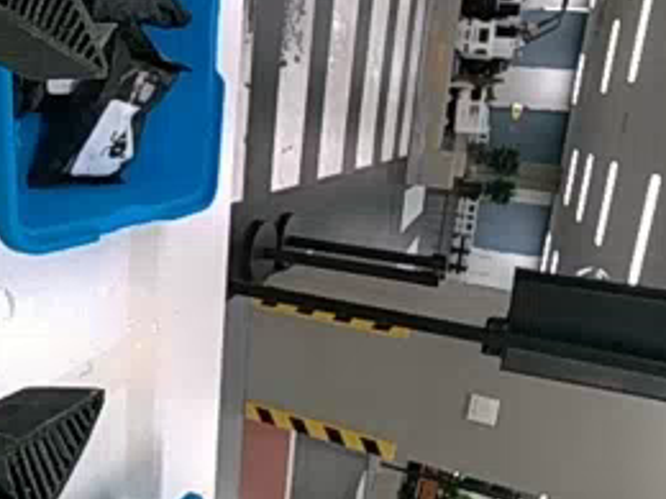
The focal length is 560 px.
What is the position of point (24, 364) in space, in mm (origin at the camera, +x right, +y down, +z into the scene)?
(-237, 89, 414)

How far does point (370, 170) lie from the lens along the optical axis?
15.721 feet

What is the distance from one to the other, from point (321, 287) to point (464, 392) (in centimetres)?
84.4

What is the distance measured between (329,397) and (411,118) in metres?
4.521

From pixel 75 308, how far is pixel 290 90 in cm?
251.0

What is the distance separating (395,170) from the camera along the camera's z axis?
19.814 feet

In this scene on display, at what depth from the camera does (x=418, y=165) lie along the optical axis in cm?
704.3

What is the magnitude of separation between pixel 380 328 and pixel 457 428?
1.858 feet

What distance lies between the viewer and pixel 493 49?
893.3 centimetres

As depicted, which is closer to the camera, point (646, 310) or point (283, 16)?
point (646, 310)

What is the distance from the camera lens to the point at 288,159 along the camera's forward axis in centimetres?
295.3

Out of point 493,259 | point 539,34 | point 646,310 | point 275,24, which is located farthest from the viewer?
point 493,259

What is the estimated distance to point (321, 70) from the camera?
10.524 feet

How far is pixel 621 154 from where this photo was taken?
24.058 ft

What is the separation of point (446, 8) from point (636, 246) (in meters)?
3.557

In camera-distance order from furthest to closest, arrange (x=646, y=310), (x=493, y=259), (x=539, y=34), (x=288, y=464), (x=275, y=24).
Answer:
(x=493, y=259)
(x=539, y=34)
(x=288, y=464)
(x=275, y=24)
(x=646, y=310)

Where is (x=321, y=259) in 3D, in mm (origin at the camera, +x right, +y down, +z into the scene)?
(-58, 46, 2591)

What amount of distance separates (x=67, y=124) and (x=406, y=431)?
2.507 meters

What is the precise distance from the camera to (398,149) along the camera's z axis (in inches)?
234.58

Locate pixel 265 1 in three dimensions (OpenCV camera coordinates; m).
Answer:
(-0.298, -1.085, 2.366)

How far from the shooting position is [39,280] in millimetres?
413

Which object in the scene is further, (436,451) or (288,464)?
(288,464)

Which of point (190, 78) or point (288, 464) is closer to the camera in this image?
point (190, 78)
